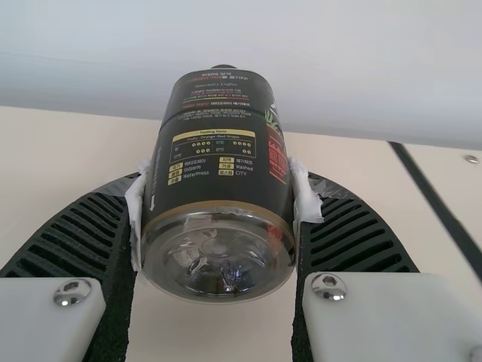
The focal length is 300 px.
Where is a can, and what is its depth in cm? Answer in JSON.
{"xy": [218, 240], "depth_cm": 9.4}
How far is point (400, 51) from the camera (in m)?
0.32
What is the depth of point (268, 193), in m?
0.10
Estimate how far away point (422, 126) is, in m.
0.38
